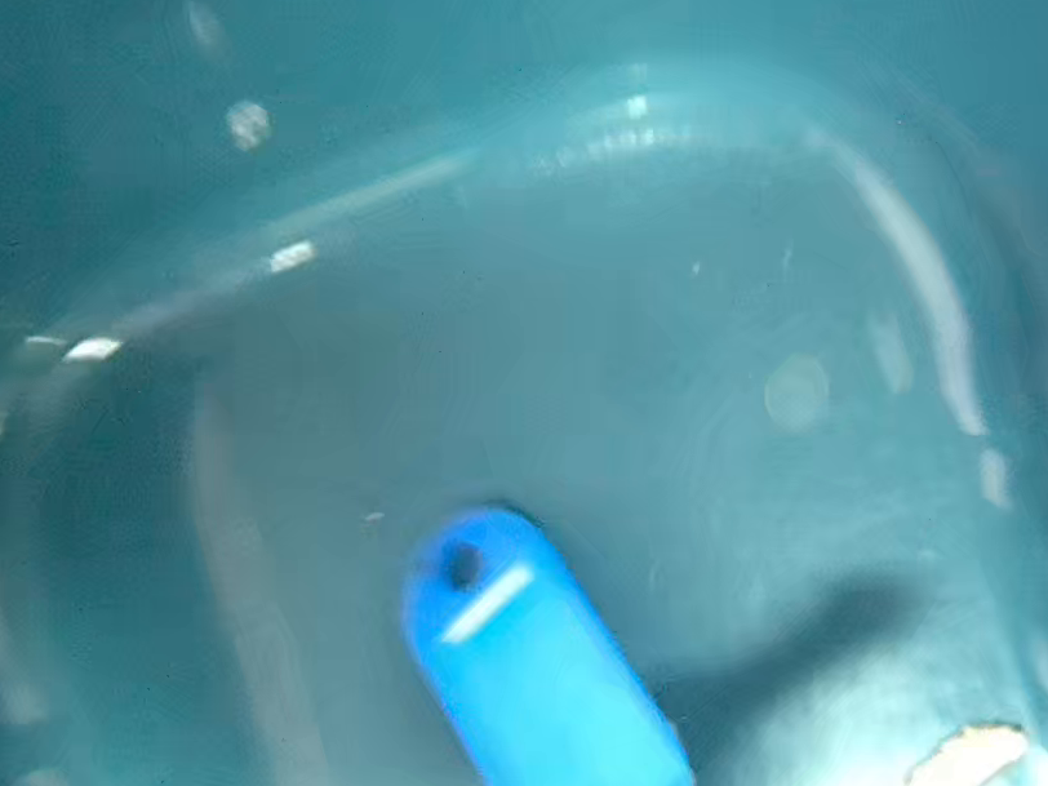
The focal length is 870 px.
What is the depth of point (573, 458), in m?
0.112
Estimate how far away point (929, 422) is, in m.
0.108
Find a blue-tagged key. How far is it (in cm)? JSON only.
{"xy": [568, 737], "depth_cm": 9.4}
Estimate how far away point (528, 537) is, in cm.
10.6
